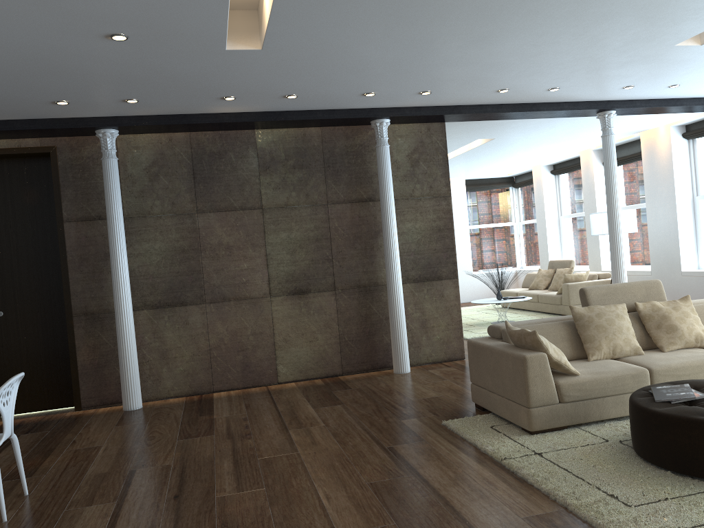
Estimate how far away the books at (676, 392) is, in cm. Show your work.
Edge pixels: (653, 395), (702, 392)
True size ≈ 30.0 cm
Size in pixels = sqrt((702 - 653)^2 + (395 - 392)^2) = 49 px
Focal length ≈ 610 px
Depth = focal length * true size / size in pixels = 610 * 30.0 / 49 = 373.5 cm
